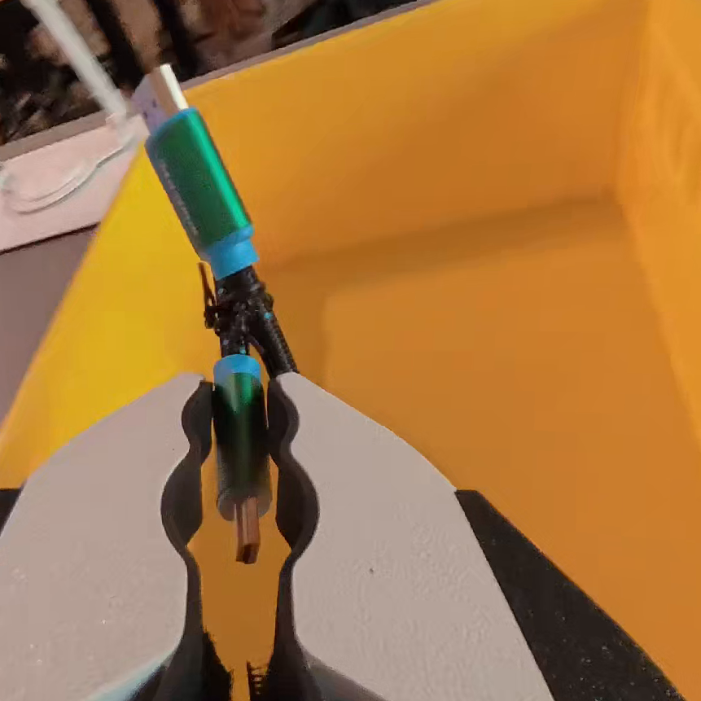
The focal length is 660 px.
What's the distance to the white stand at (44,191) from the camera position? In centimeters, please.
Roughly 53.0 cm.

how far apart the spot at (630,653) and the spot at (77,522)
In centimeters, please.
Somewhere around 6.9 cm.

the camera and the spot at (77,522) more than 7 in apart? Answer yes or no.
no

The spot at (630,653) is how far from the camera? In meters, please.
That's 0.075 m.

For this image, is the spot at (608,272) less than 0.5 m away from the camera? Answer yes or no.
yes

